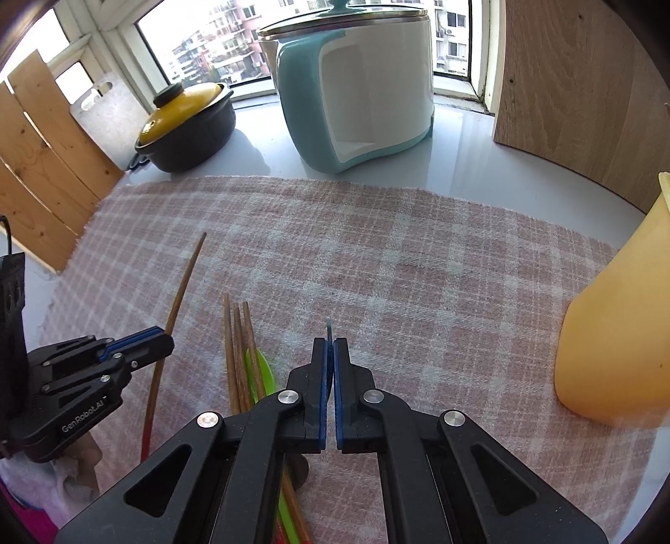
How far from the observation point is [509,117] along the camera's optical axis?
0.20 meters

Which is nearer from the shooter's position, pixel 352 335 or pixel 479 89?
pixel 352 335

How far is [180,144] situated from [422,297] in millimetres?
338

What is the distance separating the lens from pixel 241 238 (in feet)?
0.74

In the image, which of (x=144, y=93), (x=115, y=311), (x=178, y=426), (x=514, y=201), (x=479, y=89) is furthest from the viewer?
(x=144, y=93)

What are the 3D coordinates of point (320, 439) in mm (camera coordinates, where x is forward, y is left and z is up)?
(65, 4, -50)

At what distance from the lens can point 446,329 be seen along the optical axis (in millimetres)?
158

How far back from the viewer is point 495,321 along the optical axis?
15.3 cm

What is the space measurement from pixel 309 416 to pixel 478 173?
25.6 cm

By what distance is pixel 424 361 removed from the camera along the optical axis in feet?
0.50

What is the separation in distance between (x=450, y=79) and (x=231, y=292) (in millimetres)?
419

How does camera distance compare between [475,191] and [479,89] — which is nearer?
[475,191]

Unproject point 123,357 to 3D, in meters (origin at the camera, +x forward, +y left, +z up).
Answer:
(0.119, 0.136, -0.054)

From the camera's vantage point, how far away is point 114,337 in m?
0.20

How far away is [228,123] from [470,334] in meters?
0.39

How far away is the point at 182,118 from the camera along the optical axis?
247 mm

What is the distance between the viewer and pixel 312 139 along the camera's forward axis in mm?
177
